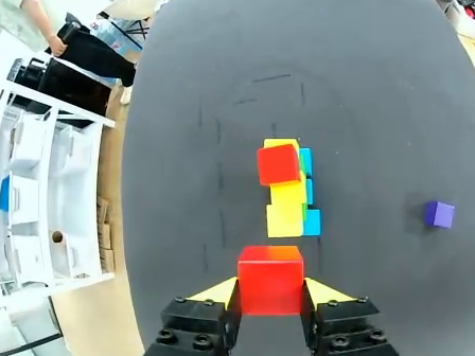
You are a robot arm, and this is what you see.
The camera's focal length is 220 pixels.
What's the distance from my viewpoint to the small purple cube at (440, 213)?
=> The camera's distance to the small purple cube at (440, 213) comes out to 21.7 centimeters.
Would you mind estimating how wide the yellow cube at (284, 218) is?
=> The yellow cube at (284, 218) is approximately 3.1 centimeters in width.
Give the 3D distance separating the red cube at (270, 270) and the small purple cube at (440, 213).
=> The red cube at (270, 270) and the small purple cube at (440, 213) are 23.9 centimeters apart.
